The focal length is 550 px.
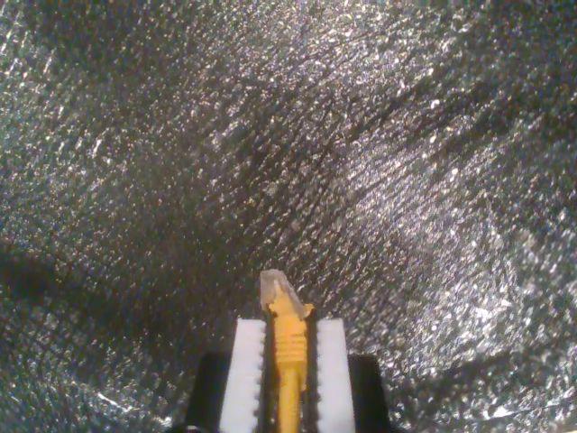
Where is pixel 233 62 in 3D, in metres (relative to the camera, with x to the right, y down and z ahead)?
(-0.031, -0.077, 0.279)

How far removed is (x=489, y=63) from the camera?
268mm

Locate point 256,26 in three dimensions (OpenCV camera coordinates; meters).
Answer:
(-0.019, -0.094, 0.276)

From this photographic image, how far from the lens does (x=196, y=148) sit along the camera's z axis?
0.284 metres

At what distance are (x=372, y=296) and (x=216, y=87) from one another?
0.438 ft

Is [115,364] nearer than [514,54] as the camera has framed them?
No

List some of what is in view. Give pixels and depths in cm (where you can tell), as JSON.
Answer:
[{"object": "thin yellow-orange network cable", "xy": [288, 346]}, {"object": "crinkled black plastic sheet", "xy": [361, 162], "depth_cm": 27.7}]

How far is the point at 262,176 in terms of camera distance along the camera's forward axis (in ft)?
0.927

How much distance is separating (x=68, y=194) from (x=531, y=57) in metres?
0.244

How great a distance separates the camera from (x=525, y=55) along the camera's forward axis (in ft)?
0.872

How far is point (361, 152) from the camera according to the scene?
27.7cm

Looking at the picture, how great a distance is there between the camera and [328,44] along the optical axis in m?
0.274

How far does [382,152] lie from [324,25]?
6.9cm

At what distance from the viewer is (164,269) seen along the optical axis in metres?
0.291

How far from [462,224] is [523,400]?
0.095m

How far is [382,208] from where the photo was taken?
0.278 m

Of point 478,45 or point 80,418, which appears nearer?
point 478,45
